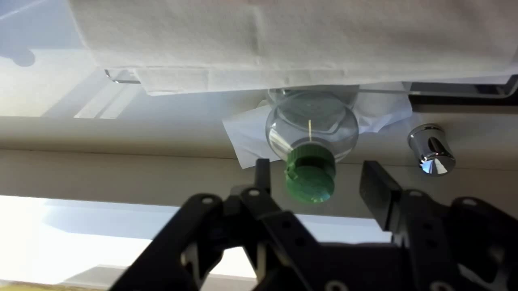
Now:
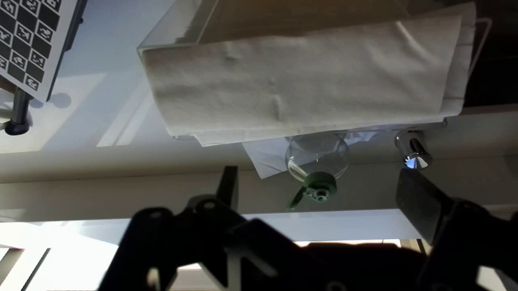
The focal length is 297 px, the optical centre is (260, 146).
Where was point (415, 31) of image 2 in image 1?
out of view
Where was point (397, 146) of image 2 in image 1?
[411, 146]
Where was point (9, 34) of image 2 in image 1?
out of view
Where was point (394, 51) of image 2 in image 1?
out of view
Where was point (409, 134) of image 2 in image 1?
[427, 131]
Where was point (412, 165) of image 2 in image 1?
[427, 168]
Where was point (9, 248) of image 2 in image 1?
out of view
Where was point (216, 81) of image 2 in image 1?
out of view
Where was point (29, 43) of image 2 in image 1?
out of view
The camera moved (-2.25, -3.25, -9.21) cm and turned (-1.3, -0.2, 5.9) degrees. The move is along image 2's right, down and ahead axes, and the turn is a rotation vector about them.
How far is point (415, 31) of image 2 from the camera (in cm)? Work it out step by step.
In image 1: out of view, so can't triangulate
Estimated depth ≈ 20.4 cm
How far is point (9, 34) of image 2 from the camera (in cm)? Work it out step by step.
In image 1: out of view, so can't triangulate
Estimated depth ≈ 32.0 cm
